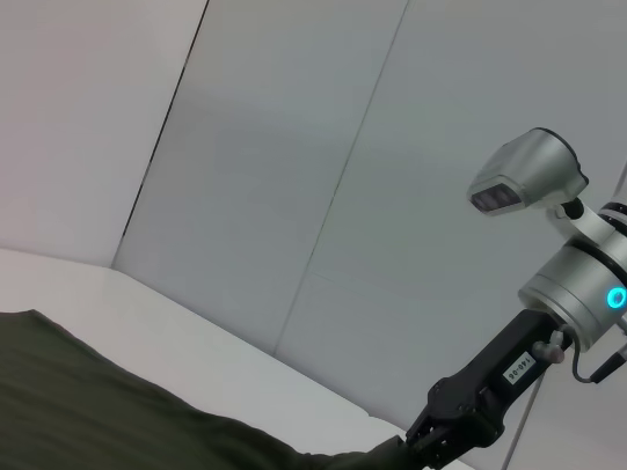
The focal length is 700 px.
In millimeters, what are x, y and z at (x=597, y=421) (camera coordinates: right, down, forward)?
(327, 216, 809)

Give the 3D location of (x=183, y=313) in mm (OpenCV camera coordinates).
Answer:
(-205, 124, 1119)

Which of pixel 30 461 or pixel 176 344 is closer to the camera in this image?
pixel 30 461

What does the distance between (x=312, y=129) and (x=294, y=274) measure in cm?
22.5

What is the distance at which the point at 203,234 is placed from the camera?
1.162 meters

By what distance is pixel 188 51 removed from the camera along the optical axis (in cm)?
122.0

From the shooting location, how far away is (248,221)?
1.121m

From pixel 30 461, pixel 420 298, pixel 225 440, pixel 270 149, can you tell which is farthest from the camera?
pixel 270 149

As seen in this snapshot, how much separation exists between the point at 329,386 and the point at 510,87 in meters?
0.477

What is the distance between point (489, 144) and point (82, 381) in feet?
1.911

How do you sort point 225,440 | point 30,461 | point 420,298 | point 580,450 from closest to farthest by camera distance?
point 30,461 → point 225,440 → point 580,450 → point 420,298

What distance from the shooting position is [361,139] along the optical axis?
1.037 meters

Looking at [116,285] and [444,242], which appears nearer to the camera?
[444,242]

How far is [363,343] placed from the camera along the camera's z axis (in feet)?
3.231

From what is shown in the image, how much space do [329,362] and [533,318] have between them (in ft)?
1.724

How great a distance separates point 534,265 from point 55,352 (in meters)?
0.563

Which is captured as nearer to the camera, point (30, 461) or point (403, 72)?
point (30, 461)

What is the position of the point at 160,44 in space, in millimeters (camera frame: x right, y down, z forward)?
(-249, -310, 1173)

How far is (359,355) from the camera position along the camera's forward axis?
38.73 inches

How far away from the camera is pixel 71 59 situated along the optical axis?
1060 mm

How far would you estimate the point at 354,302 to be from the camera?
100.2 centimetres

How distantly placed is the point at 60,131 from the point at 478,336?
68.3 cm

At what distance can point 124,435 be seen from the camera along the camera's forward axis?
56.8 cm
